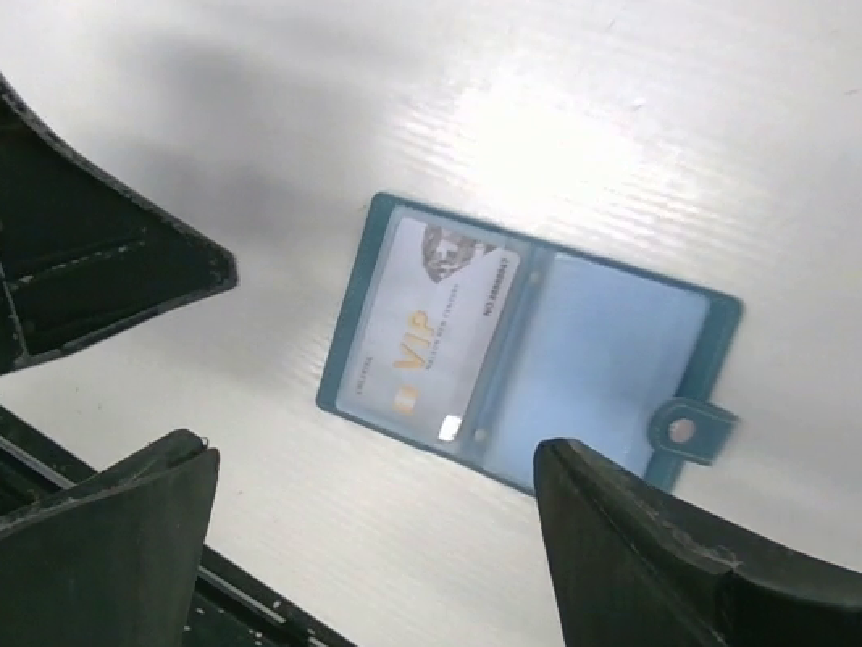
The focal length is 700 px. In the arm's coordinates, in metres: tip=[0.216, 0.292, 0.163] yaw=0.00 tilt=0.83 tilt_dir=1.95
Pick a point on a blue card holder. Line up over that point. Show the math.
Blue card holder: at (515, 342)
Going straight down, the gripper lands at: (514, 369)
Error right in the image ≈ 0.000 m
Error up in the image ≈ 0.011 m
Image right, in the arm's axes = (cos(yaw), sin(yaw)) = (cos(0.00), sin(0.00)) = (1.000, 0.000)
Image up, in the arm's axes = (-sin(yaw), cos(yaw)) = (0.000, 1.000)
Move = error right × image right + error up × image up = 0.000 × (1.000, 0.000) + 0.011 × (0.000, 1.000) = (0.000, 0.011) m
New position = tip + move = (0.216, 0.292) + (0.000, 0.011) = (0.216, 0.303) m
Distance to move = √(0.000² + 0.011²) = 0.011 m
Lined up to begin with (within 0.02 m)? 0.011 < 0.02, so yes
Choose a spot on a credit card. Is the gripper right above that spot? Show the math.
Credit card: at (430, 323)
Going straight down, the gripper lands at: (514, 369)
Error right in the image ≈ -0.037 m
Error up in the image ≈ 0.018 m
Image right, in the arm's axes = (cos(yaw), sin(yaw)) = (cos(0.00), sin(0.00)) = (1.000, 0.000)
Image up, in the arm's axes = (-sin(yaw), cos(yaw)) = (0.000, 1.000)
Move = error right × image right + error up × image up = -0.037 × (1.000, 0.000) + 0.018 × (0.000, 1.000) = (-0.037, 0.018) m
New position = tip + move = (0.216, 0.292) + (-0.037, 0.018) = (0.179, 0.310) m
Distance to move = √((-0.037)² + 0.018²) = 0.041 m
Lined up (within 0.02 m)? 0.041 ≥ 0.02, so no
